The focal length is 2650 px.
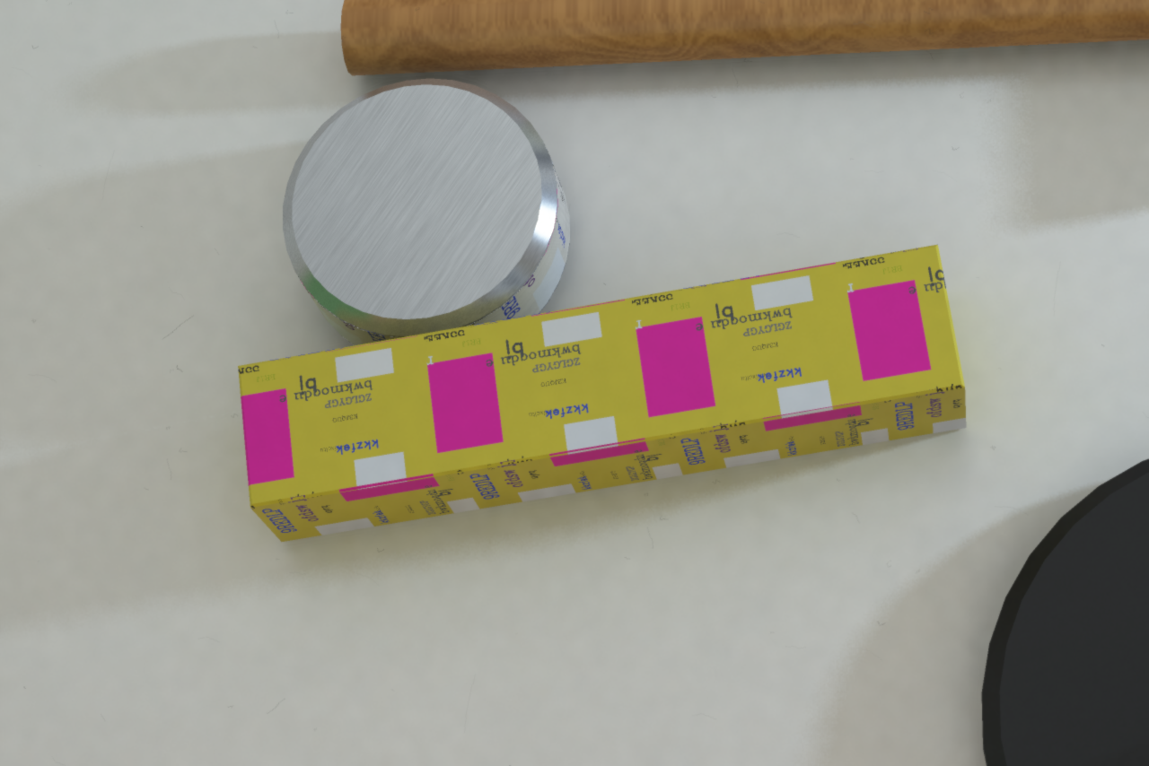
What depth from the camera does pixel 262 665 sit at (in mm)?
796

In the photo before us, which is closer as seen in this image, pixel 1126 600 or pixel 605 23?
pixel 1126 600

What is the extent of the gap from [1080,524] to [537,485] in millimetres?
159

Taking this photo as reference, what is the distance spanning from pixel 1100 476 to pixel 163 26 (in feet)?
1.109

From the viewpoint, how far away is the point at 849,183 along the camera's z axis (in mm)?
819

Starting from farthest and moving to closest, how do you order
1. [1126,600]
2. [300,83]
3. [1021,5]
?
[300,83], [1021,5], [1126,600]

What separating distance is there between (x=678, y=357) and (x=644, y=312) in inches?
0.68

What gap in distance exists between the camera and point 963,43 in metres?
0.815

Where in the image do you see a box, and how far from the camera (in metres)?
(602, 395), 0.768 metres

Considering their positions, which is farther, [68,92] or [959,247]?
[68,92]

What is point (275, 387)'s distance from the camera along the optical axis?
78.4 cm

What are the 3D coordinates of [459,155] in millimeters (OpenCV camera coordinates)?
(-35, -69, 803)

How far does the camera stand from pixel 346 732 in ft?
2.575

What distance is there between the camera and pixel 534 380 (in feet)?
2.533

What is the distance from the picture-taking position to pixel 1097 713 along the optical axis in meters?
0.736

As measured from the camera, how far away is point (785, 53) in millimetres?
825

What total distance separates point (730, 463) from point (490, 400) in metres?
0.076

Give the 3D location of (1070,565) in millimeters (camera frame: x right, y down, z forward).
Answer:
(140, 52, 751)
